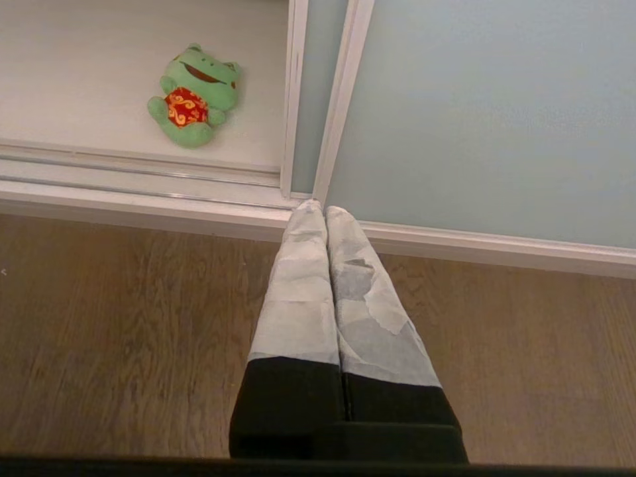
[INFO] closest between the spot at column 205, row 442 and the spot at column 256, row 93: the spot at column 205, row 442
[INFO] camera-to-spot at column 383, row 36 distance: 39 centimetres
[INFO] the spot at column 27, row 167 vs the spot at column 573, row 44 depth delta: 28 centimetres
